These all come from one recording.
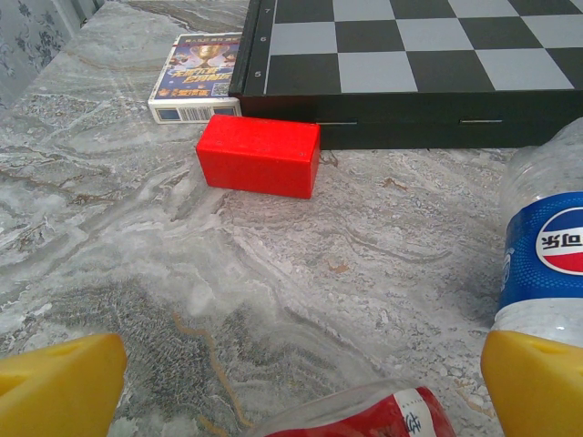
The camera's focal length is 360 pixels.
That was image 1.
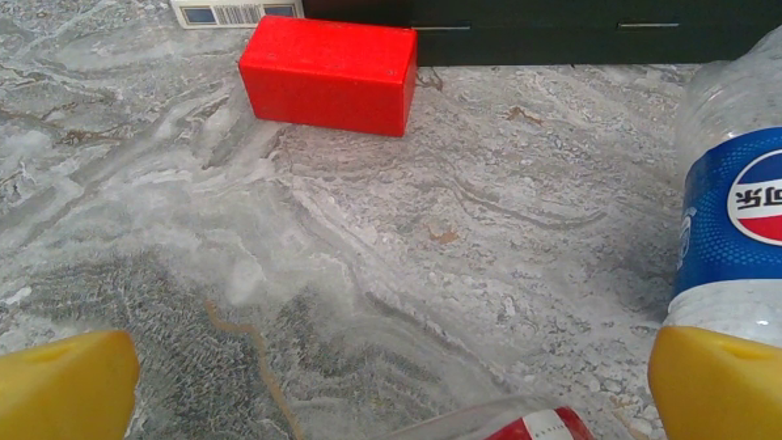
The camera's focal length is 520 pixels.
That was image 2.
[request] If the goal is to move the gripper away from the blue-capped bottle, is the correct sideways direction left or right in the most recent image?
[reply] left
